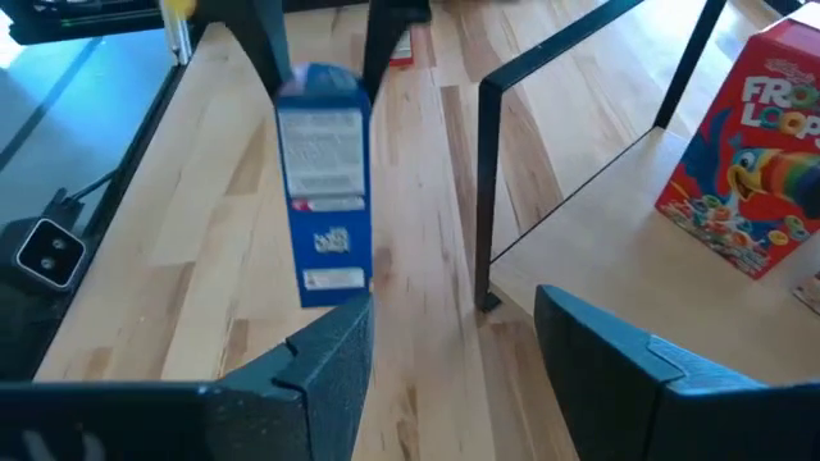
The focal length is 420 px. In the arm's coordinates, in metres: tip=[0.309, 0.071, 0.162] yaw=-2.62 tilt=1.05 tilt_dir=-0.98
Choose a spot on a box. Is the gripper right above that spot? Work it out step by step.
Box: at (741, 191)
Where the gripper would land: (468, 450)
Offset right in the image ≈ 0.161 m
Offset up in the image ≈ 0.109 m
Image right, in the arm's axes = (cos(yaw), sin(yaw)) = (cos(-2.62), sin(-2.62)) = (-0.867, -0.498)
Image up, in the arm's axes = (-sin(yaw), cos(yaw)) = (0.498, -0.867)
Move = offset right * image right + offset up * image up = 0.161 * (-0.867, -0.498) + 0.109 * (0.498, -0.867) = (-0.085, -0.175) m
Target = tip + move = (0.309, 0.071) + (-0.085, -0.175) = (0.224, -0.104) m
Length of the move = sqrt((-0.085)^2 + (-0.175)^2) = 0.195 m
Lined up (within 0.02 m)? 0.195 >= 0.02, so no
